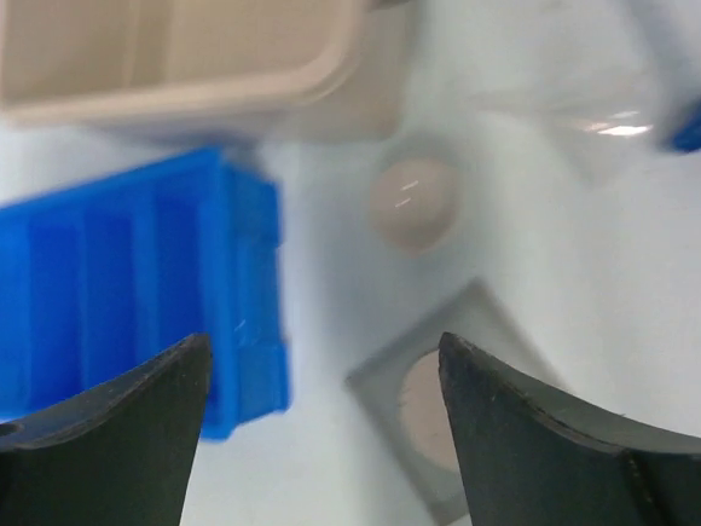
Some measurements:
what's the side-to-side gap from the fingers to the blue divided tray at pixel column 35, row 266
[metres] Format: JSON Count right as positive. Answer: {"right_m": -0.278}
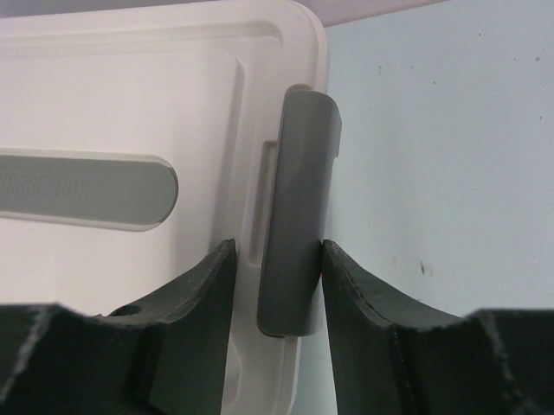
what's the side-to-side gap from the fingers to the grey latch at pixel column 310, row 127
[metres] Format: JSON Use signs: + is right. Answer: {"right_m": 0.014}
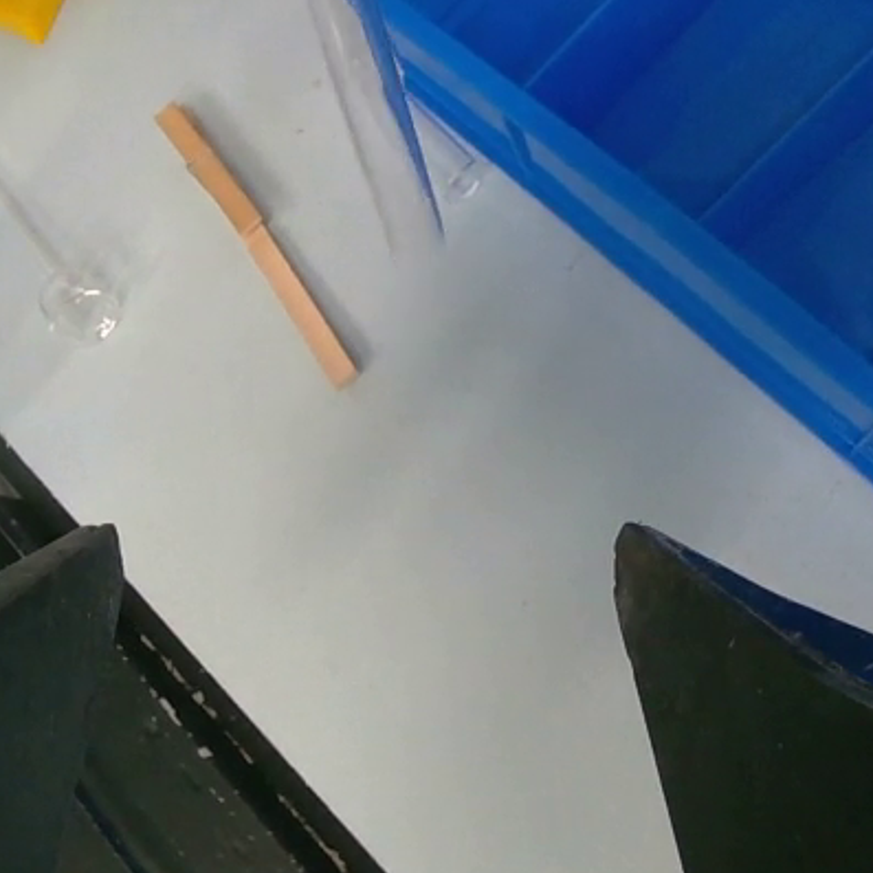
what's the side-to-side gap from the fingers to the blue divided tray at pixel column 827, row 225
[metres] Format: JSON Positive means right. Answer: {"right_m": 0.171}
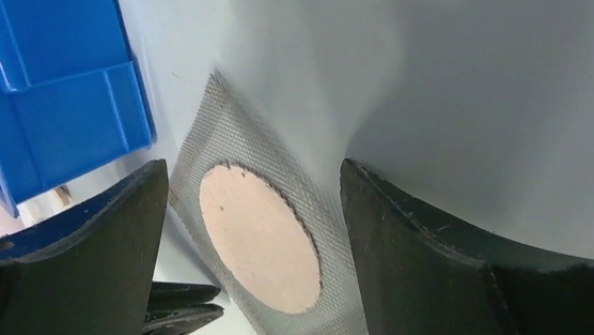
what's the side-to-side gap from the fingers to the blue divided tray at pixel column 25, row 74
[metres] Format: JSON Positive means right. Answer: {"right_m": -0.106}
